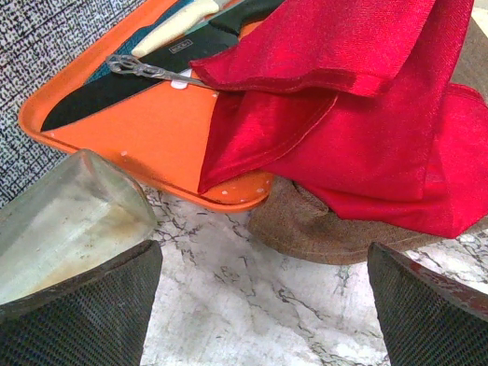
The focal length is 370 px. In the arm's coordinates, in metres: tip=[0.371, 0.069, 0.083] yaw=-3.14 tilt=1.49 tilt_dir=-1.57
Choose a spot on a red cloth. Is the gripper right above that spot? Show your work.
Red cloth: at (342, 105)
Going straight down, the gripper lands at: (252, 311)
Gap right in the picture ≈ 0.045 m
Gap up in the picture ≈ 0.079 m
Picture right, in the arm's axes = (cos(yaw), sin(yaw)) = (cos(-3.14), sin(-3.14)) = (-1.000, -0.002)
Picture up, in the arm's axes = (-sin(yaw), cos(yaw)) = (0.002, -1.000)
Move = gap right * picture right + gap up * picture up = 0.045 * (-1.000, -0.002) + 0.079 * (0.002, -1.000) = (-0.045, -0.079) m
Goal = tip + move = (0.371, 0.069) + (-0.045, -0.079) = (0.326, -0.010) m
Distance to move = sqrt((-0.045)^2 + (-0.079)^2) = 0.091 m
Lined up (within 0.02 m)? 0.091 >= 0.02, so no
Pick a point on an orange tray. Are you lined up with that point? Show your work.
Orange tray: at (153, 133)
Going straight down, the gripper lands at: (252, 311)
Gap right in the picture ≈ -0.081 m
Gap up in the picture ≈ 0.137 m
Picture right, in the arm's axes = (cos(yaw), sin(yaw)) = (cos(-3.14), sin(-3.14)) = (-1.000, -0.002)
Picture up, in the arm's axes = (-sin(yaw), cos(yaw)) = (0.002, -1.000)
Move = gap right * picture right + gap up * picture up = -0.081 * (-1.000, -0.002) + 0.137 * (0.002, -1.000) = (0.081, -0.137) m
Goal = tip + move = (0.371, 0.069) + (0.081, -0.137) = (0.452, -0.068) m
Distance to move = sqrt(0.081^2 + (-0.137)^2) = 0.159 m
Lined up (within 0.02 m)? 0.159 >= 0.02, so no
